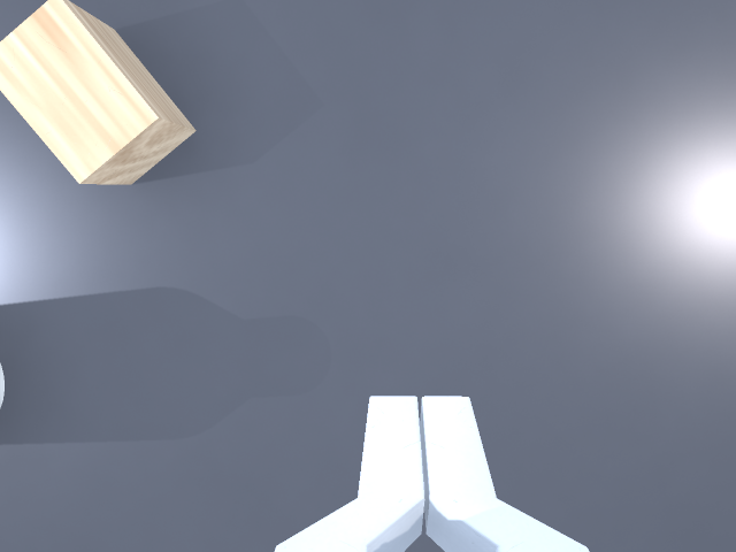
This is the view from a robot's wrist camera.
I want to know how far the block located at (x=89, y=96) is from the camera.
about 217 mm

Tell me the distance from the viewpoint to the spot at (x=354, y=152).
about 270 mm

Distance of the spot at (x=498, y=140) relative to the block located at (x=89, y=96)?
about 160 mm

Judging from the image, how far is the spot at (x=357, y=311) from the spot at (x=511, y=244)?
about 73 mm

